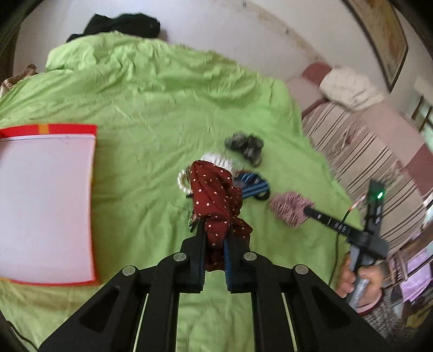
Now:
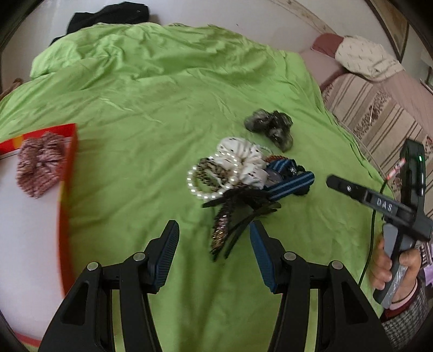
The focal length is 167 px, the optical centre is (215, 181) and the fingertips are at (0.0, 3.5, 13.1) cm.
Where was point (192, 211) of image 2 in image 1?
[179, 199]
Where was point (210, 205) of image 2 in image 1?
[191, 197]
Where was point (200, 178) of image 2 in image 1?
[186, 179]
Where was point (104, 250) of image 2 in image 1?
[117, 217]
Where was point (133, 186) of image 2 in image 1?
[139, 179]
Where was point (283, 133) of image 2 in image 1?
[254, 153]
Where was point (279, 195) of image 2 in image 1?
[242, 197]
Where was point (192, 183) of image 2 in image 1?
[180, 182]
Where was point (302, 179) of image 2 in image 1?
[259, 187]
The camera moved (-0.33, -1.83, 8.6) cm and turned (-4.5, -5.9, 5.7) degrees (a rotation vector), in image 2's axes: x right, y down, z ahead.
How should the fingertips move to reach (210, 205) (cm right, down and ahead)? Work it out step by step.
Match in image 1: (191, 197)
Lens distortion: small
Corrected for the turn = (191, 197) rotated by (4.5, 5.9, -5.7) degrees = (209, 185)
Disparity in y = 185 - 205 = -20 px
Pixels from centre = 185 - 181 = 4 px
Depth = (focal length * move down - pixels from centre * move ahead) / disparity = (167 * (-1.83) - 4 * 8.6) / (-20) = (-305.61 - 34.4) / (-20) = -340.01 / (-20) = 17.0 cm
Right of the camera = (x - centre x) * depth / focal length = (210 - 215) * 17.0 / 167 = -0.5 cm
Down from the camera = (y - centre y) * depth / focal length = (205 - 181) * 17.0 / 167 = 2.4 cm
Offset = (right, down, depth) - fingertips = (-0.5, 2.4, 17.0) - (0.0, 3.5, 13.1) = (-0.5, -1.1, 3.9) cm
Would closing now pinch that exact spot? no
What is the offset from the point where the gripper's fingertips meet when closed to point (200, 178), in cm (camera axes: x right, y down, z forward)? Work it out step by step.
Match in image 1: (186, 179)
Lens distortion: small
Corrected for the turn = (186, 179) rotated by (4.5, 5.9, -5.7) degrees = (203, 168)
Disparity in y = 168 - 178 = -10 px
Pixels from centre = 168 - 181 = -13 px
Depth = (focal length * move down - pixels from centre * move ahead) / disparity = (167 * (-1.83) - (-13) * 8.6) / (-10) = (-305.61 - (-111.8)) / (-10) = -193.81 / (-10) = 19.4 cm
Right of the camera = (x - centre x) * depth / focal length = (200 - 215) * 19.4 / 167 = -1.7 cm
Down from the camera = (y - centre y) * depth / focal length = (178 - 181) * 19.4 / 167 = -0.3 cm
Offset = (right, down, depth) - fingertips = (-1.7, -0.3, 19.4) - (0.0, 3.5, 13.1) = (-1.7, -3.8, 6.3) cm
Would closing now pinch that exact spot? no
